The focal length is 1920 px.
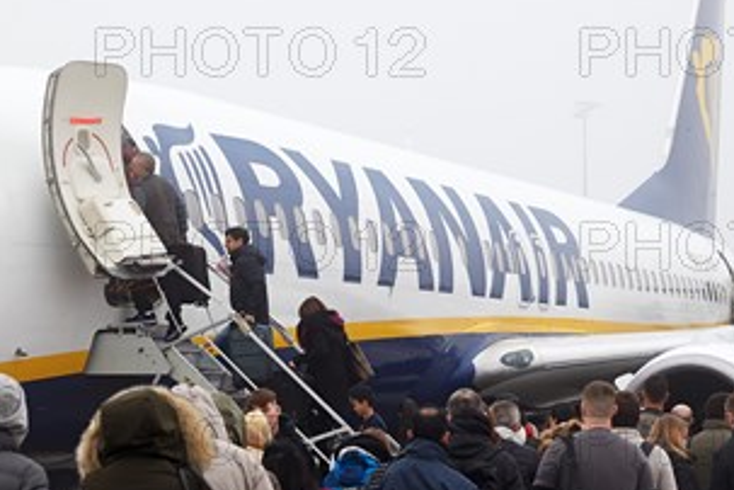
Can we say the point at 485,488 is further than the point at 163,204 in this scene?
No

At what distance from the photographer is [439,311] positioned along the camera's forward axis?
666 inches

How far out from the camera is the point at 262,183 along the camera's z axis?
1440 centimetres

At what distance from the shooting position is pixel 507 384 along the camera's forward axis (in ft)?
58.3

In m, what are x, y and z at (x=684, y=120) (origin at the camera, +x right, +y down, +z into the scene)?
(5.24, -2.06, 31.85)

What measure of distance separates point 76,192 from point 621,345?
7772mm

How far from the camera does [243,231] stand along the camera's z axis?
12.8 meters

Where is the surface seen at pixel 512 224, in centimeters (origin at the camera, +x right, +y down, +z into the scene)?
(150, -21, 1986)

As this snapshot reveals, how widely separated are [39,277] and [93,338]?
56 centimetres

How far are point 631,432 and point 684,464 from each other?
1.28 m

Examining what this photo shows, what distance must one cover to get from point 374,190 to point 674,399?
11.4ft

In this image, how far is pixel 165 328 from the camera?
40.3 ft

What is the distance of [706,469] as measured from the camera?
11210mm

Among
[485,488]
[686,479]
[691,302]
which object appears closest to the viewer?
[485,488]

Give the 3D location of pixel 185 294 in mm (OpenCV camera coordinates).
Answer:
(-1161, 317, 12219)

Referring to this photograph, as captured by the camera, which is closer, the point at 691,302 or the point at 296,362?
the point at 296,362

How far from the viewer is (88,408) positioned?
12229 millimetres

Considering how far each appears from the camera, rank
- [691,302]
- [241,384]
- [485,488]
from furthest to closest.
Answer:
[691,302] → [241,384] → [485,488]

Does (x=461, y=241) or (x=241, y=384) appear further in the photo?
(x=461, y=241)

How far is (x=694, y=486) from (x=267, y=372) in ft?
11.5

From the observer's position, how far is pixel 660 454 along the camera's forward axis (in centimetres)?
968

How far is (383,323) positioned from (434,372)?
113 cm

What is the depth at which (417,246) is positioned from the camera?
16.7m
